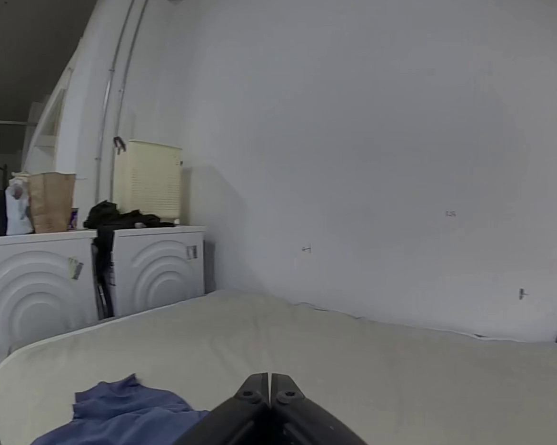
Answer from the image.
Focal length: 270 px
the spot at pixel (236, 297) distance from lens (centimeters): 122.7
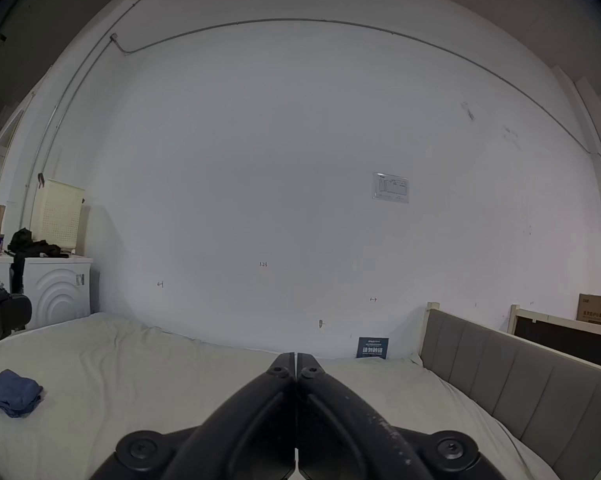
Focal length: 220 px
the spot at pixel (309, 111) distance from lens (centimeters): 126.1
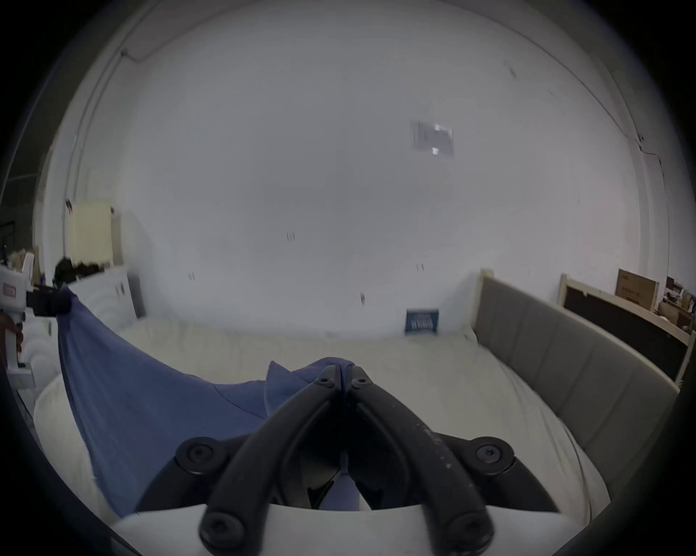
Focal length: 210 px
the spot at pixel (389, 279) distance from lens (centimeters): 96.4
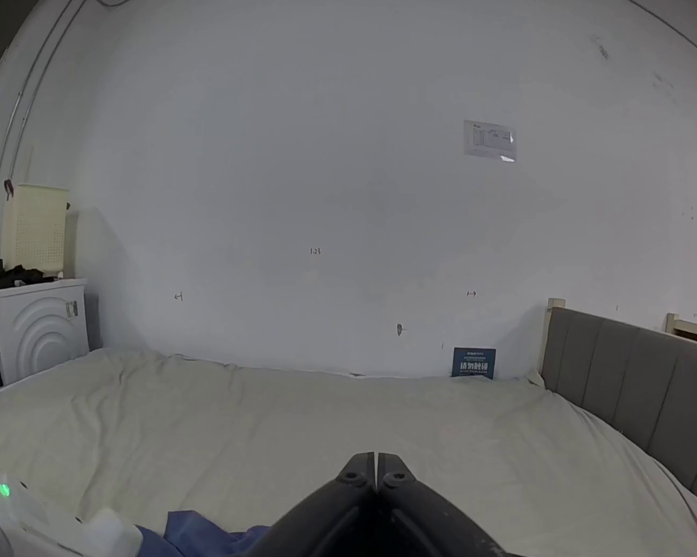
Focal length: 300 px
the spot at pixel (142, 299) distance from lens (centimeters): 128.6
